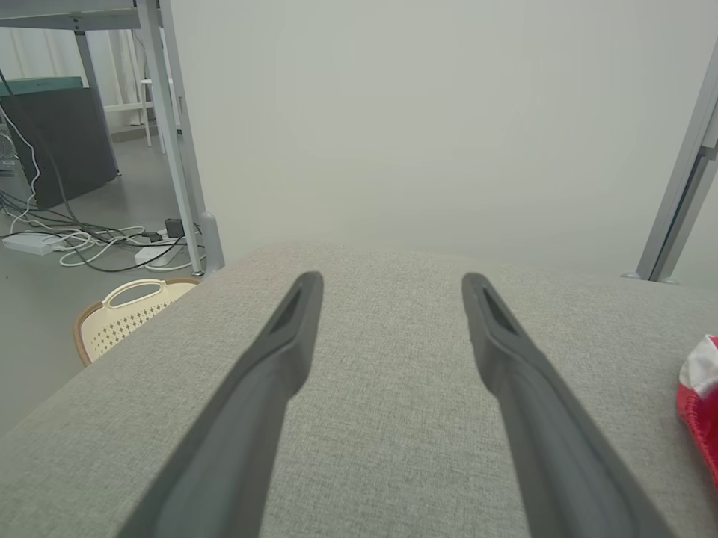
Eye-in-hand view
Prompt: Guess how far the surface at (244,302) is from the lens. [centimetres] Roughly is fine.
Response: 39 centimetres from the camera.

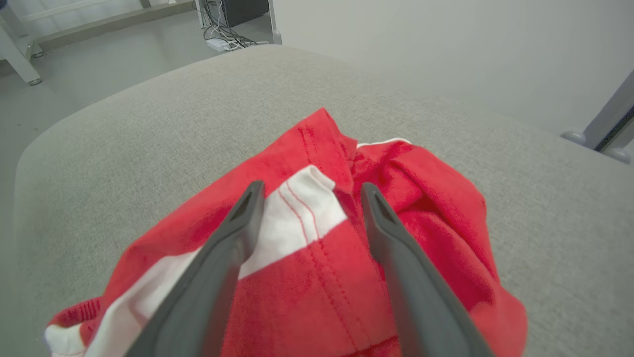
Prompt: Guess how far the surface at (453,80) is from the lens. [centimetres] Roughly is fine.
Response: 57 centimetres from the camera.

